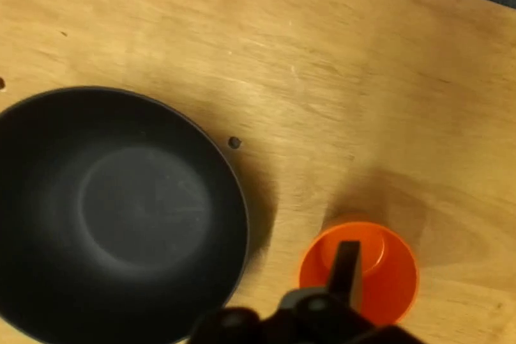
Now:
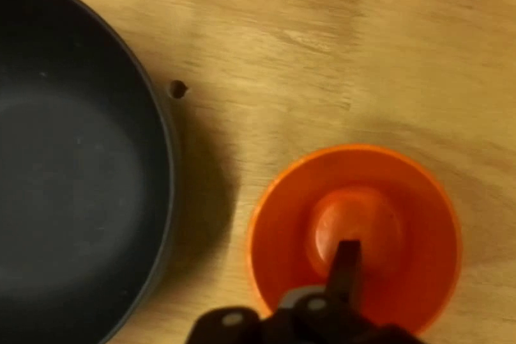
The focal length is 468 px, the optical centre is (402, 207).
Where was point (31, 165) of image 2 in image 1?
[136, 193]
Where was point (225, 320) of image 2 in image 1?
on the gripper
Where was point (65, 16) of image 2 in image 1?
[175, 119]
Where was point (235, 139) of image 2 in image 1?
[274, 178]
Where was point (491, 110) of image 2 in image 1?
[450, 163]
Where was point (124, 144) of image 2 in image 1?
[199, 181]
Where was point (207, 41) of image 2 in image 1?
[255, 110]
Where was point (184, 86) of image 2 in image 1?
[239, 141]
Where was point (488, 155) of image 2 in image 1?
[446, 194]
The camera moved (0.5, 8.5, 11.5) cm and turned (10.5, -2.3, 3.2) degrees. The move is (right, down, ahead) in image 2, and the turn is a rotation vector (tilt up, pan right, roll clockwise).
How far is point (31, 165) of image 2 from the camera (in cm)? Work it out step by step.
Same point in image 1: (136, 193)
Lens distortion: small
Without the rotation = (136, 193) rotated by (-10.5, 2.3, -3.2) degrees = (159, 293)
Parallax in x = 159 - 31 = 128 px
Pixels from centre = 159 - 402 = -243 px
Depth = (focal length * move right - pixels from centre * move ahead) / parallax = (468 * 0.5 - (-243) * 11.5) / 128 = (234 - (-2794.5)) / 128 = 3028.5 / 128 = 23.7 cm
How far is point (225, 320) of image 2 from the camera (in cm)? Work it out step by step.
Same point in image 1: it moves with the camera, so can't triangulate
Estimated depth: about 10.5 cm
